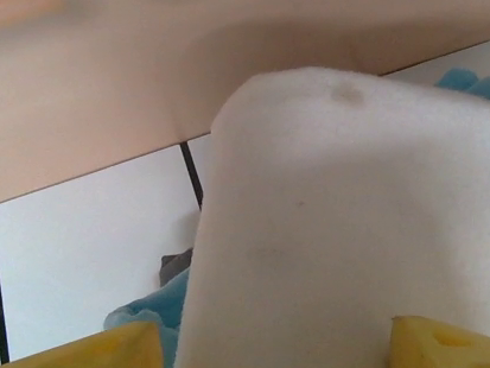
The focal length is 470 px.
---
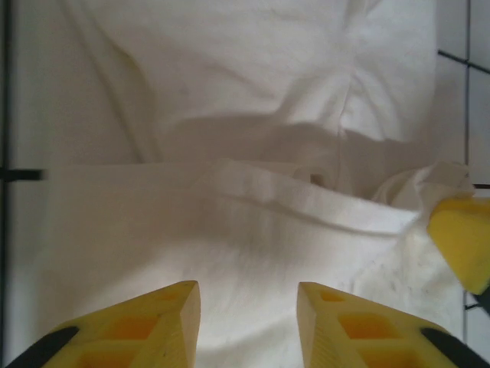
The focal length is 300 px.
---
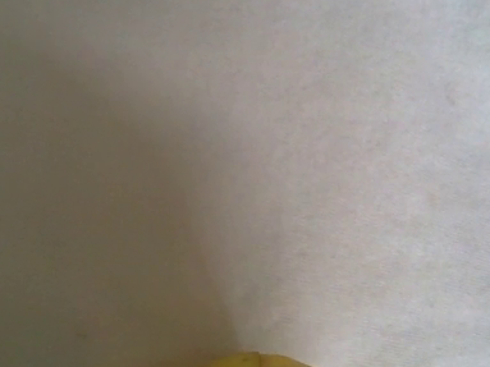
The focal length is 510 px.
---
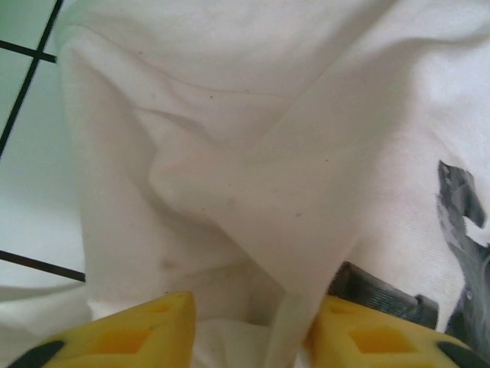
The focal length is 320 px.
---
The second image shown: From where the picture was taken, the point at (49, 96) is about 10.7cm away.
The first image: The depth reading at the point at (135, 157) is 23.2cm.
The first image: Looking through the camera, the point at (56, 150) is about 20.4cm away.
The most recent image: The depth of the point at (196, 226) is 13.8cm.
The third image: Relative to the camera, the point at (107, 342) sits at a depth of 8.9cm.
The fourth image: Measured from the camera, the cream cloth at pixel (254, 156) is 14.5cm away.
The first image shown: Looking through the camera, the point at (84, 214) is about 22.5cm away.
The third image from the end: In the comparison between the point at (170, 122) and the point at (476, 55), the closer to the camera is the point at (170, 122).
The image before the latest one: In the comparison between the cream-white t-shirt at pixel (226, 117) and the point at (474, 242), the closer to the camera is the cream-white t-shirt at pixel (226, 117).
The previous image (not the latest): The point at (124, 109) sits 9.0cm from the camera.
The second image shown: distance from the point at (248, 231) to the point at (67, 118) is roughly 8.0cm
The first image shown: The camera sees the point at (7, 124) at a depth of 18.0cm.
